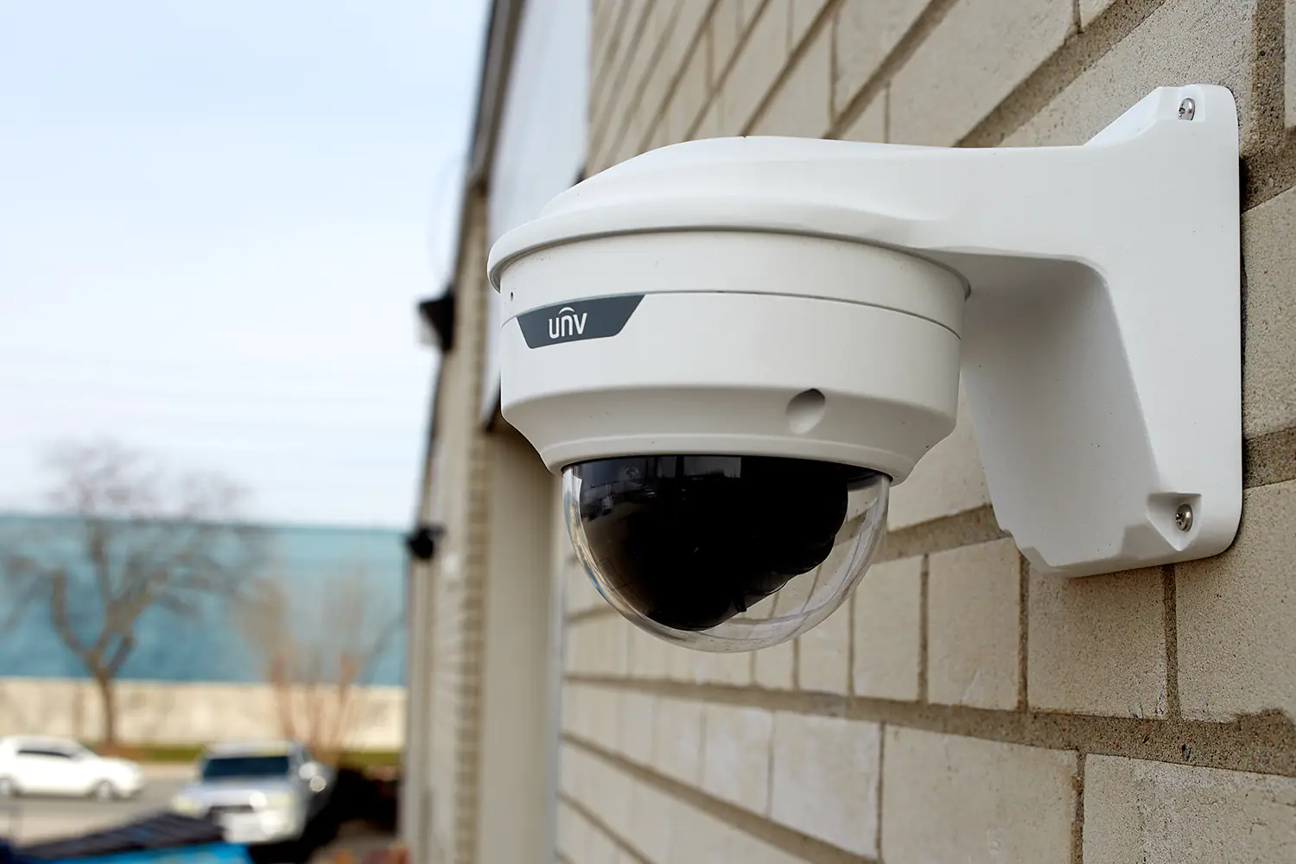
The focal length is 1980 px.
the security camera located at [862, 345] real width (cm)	13.7
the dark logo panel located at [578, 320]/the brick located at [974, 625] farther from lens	brick
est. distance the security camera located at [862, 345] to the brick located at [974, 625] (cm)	23.1
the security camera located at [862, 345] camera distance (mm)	583
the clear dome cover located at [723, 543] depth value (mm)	599
